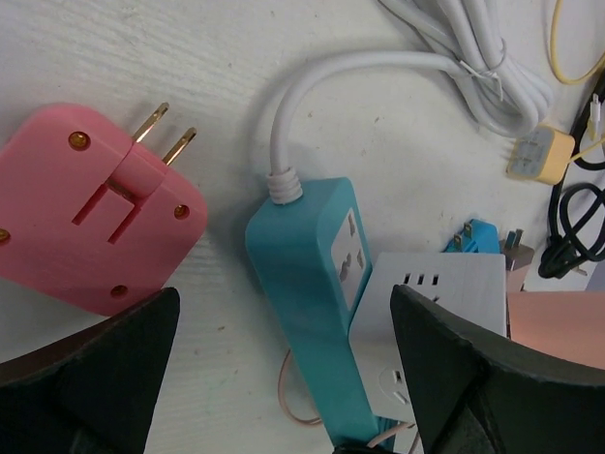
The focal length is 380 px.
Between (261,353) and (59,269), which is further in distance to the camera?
(261,353)

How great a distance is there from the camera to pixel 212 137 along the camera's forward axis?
15.2 centimetres

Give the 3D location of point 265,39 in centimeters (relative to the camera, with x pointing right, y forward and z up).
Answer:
(-1.5, 15.1, 7.5)

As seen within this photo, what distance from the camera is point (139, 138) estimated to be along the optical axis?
5.27 inches

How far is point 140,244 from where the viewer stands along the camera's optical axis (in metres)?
0.127

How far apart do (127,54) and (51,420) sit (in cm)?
10.9

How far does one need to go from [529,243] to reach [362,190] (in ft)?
0.857

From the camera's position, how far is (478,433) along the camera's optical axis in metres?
0.078

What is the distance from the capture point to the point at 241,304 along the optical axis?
188 millimetres

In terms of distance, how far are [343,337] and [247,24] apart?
130 mm

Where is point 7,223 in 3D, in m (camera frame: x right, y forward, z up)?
(-0.082, 0.105, 0.001)

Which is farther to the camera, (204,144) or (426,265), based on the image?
(426,265)

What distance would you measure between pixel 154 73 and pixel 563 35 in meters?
0.311

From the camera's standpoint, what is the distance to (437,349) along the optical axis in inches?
3.94

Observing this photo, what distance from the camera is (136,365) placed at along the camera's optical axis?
0.108 metres

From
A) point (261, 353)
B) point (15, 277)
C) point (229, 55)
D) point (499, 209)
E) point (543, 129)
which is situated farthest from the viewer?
point (499, 209)

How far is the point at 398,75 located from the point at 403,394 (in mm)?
157

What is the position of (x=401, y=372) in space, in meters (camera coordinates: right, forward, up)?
(0.040, 0.151, -0.059)

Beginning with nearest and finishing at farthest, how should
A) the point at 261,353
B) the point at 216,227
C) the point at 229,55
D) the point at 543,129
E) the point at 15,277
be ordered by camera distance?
the point at 15,277 < the point at 229,55 < the point at 216,227 < the point at 261,353 < the point at 543,129

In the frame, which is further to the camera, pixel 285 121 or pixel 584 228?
pixel 584 228

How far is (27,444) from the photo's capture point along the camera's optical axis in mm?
66

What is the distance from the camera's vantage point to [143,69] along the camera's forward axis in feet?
0.425

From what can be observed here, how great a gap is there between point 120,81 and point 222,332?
11.9 centimetres
